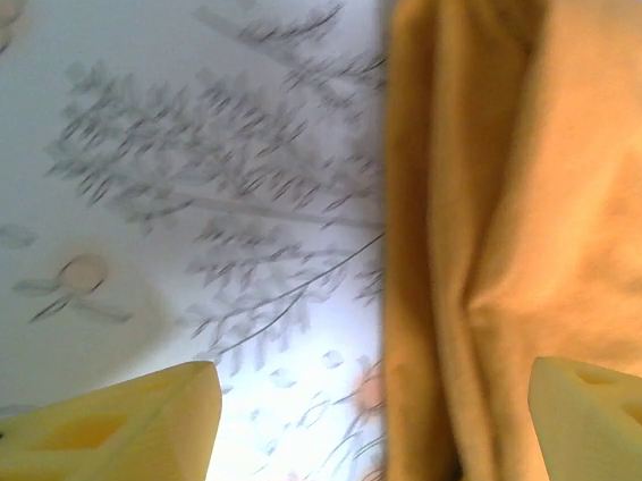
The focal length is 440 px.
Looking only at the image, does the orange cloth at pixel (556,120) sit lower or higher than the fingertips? The orange cloth at pixel (556,120) is higher in the image.
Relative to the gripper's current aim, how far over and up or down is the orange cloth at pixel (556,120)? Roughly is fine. Translate 5 centimetres to the right and 5 centimetres up.
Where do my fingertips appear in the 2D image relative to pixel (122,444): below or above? The fingertips appear above pixel (122,444) in the 2D image.
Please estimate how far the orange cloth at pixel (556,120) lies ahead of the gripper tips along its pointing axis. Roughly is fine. Around 4 centimetres forward.
